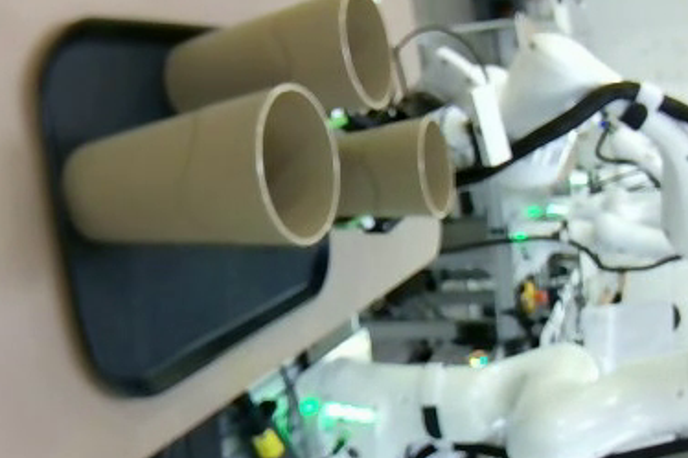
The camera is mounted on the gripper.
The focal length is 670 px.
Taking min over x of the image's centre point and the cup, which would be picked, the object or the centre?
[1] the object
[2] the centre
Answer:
[1] the object
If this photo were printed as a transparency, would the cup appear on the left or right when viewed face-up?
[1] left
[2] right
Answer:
[1] left
